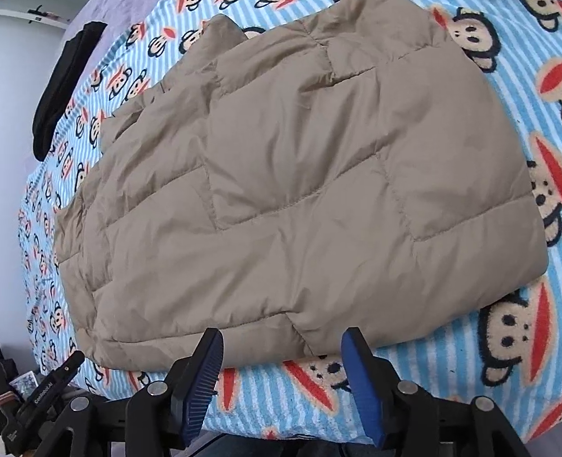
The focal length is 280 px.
Q1. How far away from the viewer does pixel 224,390 sit? Round it.
A1. 23 centimeters.

Q2. Which is the more faraway one, pixel 247,420 or pixel 468,176?
A2. Pixel 247,420.

Q3. Find the distance between pixel 68,368 and the camera. Round it.
A3. 25 centimeters.

Q4. the depth at pixel 265,132? Round it.
A4. 21 centimeters.

Q5. Camera-to-pixel 455,77 range? Round it.
A5. 15 centimeters.

Q6. Need depth of pixel 81,426 from the camera. Round it.
A6. 5 centimeters.

